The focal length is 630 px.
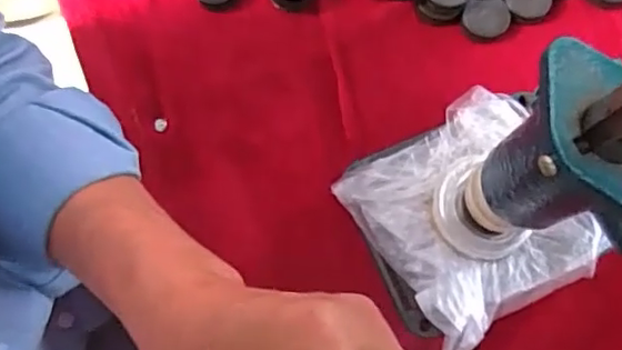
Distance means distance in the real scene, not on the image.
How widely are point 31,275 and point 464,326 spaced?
10.03 inches

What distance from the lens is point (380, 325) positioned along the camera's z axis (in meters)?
0.222

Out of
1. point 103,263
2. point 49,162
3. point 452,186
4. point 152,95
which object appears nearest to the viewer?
point 103,263

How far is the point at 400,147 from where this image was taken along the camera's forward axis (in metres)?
0.394

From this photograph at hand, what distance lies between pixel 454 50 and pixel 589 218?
14.4 cm

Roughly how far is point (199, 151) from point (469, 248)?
0.185 metres

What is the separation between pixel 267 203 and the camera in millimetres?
425

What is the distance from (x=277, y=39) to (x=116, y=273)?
0.706 feet

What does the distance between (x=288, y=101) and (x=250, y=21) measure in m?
0.063

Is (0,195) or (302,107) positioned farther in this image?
(302,107)

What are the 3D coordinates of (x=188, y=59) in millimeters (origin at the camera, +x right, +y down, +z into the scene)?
(-82, -77, 419)

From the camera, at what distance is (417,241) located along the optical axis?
377mm

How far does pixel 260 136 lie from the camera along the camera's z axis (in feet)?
1.384

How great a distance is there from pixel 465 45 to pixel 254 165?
6.72 inches

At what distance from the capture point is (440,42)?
17.38 inches

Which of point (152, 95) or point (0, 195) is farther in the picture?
point (152, 95)

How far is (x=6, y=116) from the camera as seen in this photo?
32.7 cm

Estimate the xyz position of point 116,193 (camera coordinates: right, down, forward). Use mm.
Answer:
(-92, 8, 304)

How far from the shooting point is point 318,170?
0.422 metres

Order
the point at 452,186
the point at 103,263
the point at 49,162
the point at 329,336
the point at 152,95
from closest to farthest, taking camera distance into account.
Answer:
the point at 329,336 → the point at 103,263 → the point at 49,162 → the point at 452,186 → the point at 152,95

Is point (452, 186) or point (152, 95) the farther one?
point (152, 95)

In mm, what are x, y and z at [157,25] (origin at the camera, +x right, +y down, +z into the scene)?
(-106, -103, 430)

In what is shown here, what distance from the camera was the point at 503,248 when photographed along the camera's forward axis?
1.182 ft
